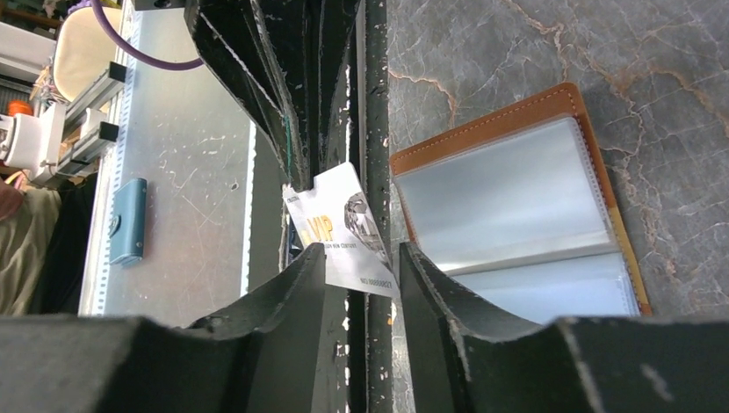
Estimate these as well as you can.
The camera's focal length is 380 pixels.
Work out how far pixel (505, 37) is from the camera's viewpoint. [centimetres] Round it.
22 centimetres
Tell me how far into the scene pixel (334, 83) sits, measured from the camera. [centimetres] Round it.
14 centimetres
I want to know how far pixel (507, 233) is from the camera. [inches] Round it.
7 inches
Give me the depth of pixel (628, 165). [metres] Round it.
0.17 metres
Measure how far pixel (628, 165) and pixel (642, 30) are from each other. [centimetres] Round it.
6 centimetres
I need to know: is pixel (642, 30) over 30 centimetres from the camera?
nope
